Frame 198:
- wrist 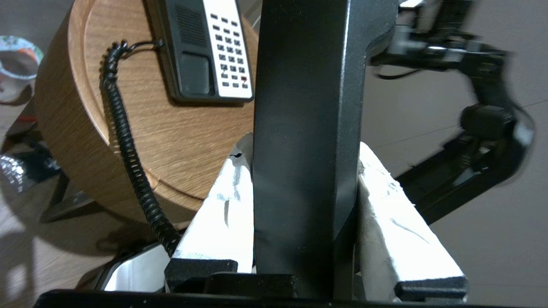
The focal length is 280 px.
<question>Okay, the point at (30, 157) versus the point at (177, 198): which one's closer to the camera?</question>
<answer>The point at (177, 198)</answer>
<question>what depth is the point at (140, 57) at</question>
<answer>357 mm</answer>
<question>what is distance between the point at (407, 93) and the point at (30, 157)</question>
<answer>1099 mm</answer>
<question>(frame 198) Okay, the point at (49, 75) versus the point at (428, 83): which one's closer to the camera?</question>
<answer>The point at (49, 75)</answer>
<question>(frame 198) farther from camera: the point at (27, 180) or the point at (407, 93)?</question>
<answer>The point at (407, 93)</answer>
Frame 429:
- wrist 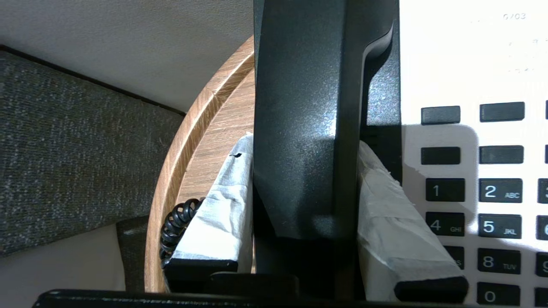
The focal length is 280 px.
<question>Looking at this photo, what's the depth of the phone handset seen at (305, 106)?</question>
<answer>86 mm</answer>
